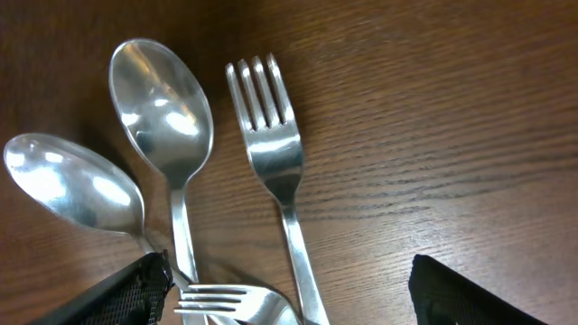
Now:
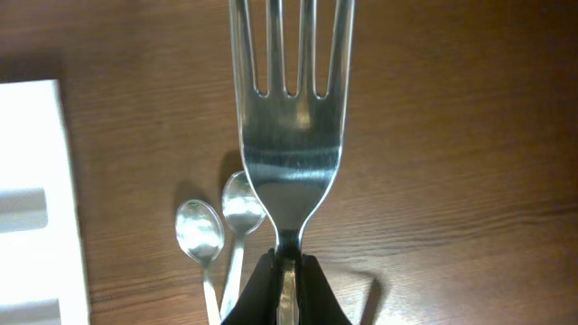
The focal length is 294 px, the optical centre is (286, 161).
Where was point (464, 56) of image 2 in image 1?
out of view
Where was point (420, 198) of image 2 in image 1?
[551, 69]
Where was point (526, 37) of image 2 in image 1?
out of view
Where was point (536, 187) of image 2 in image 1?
out of view
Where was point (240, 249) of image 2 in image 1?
[183, 208]
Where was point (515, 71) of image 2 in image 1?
out of view
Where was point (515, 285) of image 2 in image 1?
out of view
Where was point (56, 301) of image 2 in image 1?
out of view
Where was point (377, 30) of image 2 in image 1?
out of view
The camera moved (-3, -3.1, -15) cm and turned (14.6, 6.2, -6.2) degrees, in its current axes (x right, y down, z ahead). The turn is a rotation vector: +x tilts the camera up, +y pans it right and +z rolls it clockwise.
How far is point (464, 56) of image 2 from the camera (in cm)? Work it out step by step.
Match in image 1: out of view, so can't triangulate
Depth ≈ 30.4 cm
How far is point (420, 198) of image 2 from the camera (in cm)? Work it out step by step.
Match in image 1: (551, 69)
Lens distortion: small
With the camera's turn undone = (551, 69) rotated by (-14.6, -6.2, 6.2) degrees = (495, 175)
Parallax in x = 495 − 420 = 75 px
Pixels from centre = 495 − 286 = 209 px
Depth = (focal length × move right − pixels from centre × move ahead) / parallax = (294 × (-3) − 209 × (-15)) / 75 = (-882 − (-3135)) / 75 = 2253 / 75 = 30.0 cm
